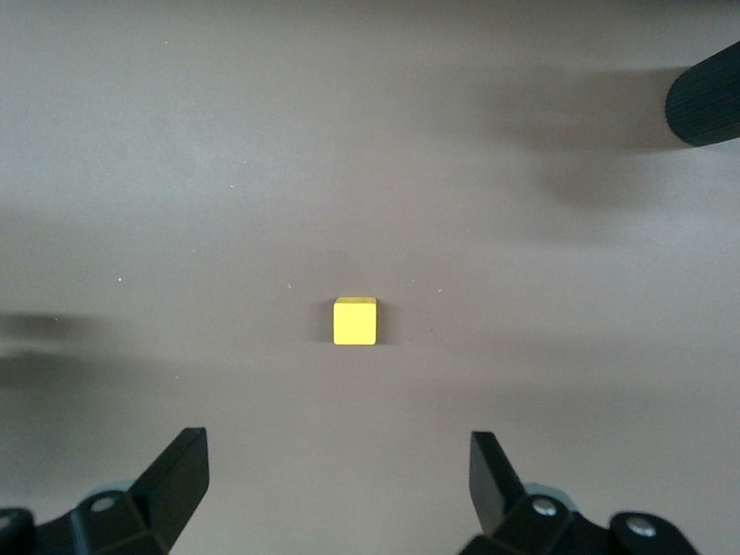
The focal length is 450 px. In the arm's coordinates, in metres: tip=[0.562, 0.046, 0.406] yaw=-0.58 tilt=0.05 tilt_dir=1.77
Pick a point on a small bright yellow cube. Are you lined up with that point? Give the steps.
Small bright yellow cube: at (355, 312)
Spot straight below the gripper: (370, 304)
Gap right in the image ≈ -0.018 m
Gap up in the image ≈ -0.011 m
Image right, in the arm's axes = (cos(yaw), sin(yaw)) = (cos(-0.58), sin(-0.58)) = (0.836, -0.548)
Image up, in the arm's axes = (-sin(yaw), cos(yaw)) = (0.548, 0.836)
Move = gap right × image right + gap up × image up = -0.018 × (0.836, -0.548) + (-0.011) × (0.548, 0.836) = (-0.021, 0.001) m
Target = tip + move = (0.562, 0.046) + (-0.021, 0.001) = (0.541, 0.047) m
Length of the move = √((-0.021)² + 0.001²) = 0.021 m
Lined up (within 0.02 m)? 0.021 ≥ 0.02, so no
